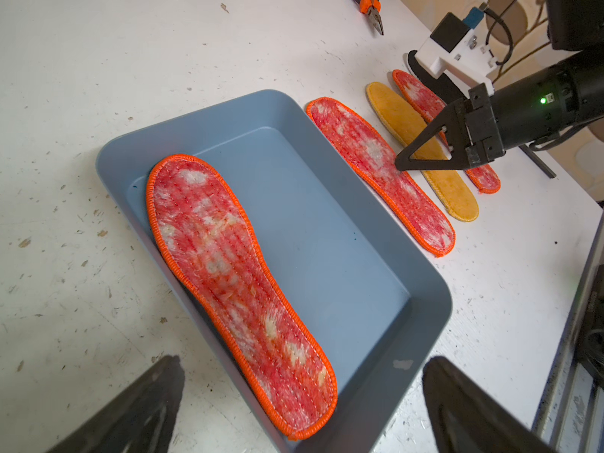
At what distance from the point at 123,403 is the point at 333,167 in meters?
0.231

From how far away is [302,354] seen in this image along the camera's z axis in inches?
7.69

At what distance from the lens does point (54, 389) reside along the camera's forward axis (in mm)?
156

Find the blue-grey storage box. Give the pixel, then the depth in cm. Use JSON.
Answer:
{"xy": [374, 250], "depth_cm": 26.4}

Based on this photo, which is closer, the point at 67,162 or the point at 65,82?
the point at 67,162

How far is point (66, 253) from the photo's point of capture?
0.608 feet

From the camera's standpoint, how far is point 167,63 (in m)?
0.284

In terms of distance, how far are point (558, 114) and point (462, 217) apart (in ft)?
0.439

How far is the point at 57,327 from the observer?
0.550 feet

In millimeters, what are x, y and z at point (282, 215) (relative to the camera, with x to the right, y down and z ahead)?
(-19, -10, 249)

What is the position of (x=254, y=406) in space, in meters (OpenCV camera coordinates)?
(-0.031, 0.110, 0.166)

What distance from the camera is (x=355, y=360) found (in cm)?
21.7

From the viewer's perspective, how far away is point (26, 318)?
0.165 m

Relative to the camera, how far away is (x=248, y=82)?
0.312 meters

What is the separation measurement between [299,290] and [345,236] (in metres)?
0.075

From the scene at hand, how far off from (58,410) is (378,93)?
45.3 centimetres

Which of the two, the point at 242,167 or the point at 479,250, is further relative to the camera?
the point at 479,250

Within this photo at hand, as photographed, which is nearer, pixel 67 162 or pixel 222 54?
pixel 67 162
